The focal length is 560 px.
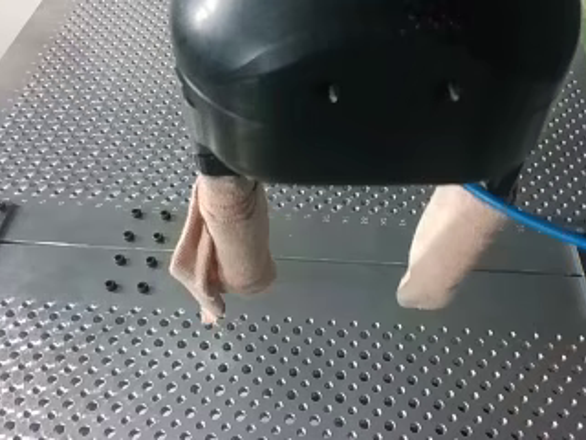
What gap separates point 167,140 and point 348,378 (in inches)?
14.14

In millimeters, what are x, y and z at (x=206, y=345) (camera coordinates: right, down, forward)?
(-76, 110, 487)

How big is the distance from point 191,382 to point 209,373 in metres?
0.016

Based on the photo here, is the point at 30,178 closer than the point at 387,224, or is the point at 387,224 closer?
the point at 387,224

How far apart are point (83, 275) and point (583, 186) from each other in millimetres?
529

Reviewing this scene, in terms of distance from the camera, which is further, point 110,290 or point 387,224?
point 387,224

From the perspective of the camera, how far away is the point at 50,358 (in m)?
0.483

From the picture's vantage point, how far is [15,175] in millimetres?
628

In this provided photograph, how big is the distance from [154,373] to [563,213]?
43.5 centimetres

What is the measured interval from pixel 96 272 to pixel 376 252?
0.893 ft

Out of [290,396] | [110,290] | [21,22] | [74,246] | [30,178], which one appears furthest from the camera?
[21,22]

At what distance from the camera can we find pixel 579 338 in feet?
1.582

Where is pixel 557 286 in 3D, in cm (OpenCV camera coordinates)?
(25.0, 6.3, 51.8)

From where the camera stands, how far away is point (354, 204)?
59.1 centimetres

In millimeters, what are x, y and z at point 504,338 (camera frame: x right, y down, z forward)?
(187, 104, 484)

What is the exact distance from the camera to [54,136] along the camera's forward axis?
0.668 metres

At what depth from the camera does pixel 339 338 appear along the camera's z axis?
488 millimetres

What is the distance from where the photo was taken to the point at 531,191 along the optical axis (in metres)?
0.597

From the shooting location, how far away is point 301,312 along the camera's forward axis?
0.506 meters

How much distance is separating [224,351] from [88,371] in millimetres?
114

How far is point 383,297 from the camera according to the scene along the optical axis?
51.4 centimetres

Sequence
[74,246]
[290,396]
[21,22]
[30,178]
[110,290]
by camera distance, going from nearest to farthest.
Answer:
[290,396] < [110,290] < [74,246] < [30,178] < [21,22]

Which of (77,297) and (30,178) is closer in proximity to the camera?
(77,297)
